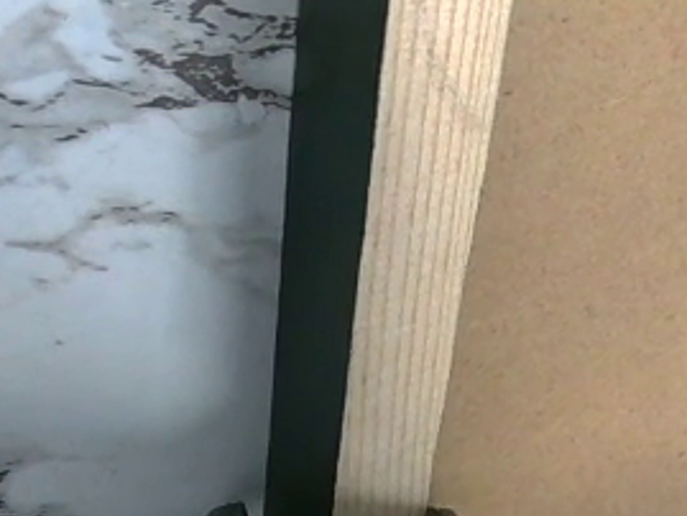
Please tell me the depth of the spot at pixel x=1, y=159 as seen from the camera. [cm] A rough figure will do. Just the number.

11

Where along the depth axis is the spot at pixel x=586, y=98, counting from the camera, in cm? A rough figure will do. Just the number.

13

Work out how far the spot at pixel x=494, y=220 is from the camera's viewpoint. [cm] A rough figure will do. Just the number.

14

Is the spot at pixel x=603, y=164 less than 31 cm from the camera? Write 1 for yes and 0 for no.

1

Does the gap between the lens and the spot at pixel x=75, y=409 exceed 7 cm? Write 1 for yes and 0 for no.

1

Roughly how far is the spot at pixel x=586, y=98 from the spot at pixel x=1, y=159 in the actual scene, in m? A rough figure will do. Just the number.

0.07

